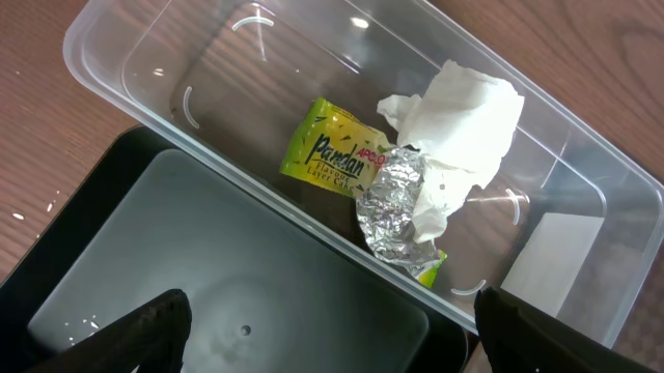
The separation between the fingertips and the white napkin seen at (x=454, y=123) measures fifteen centimetres.
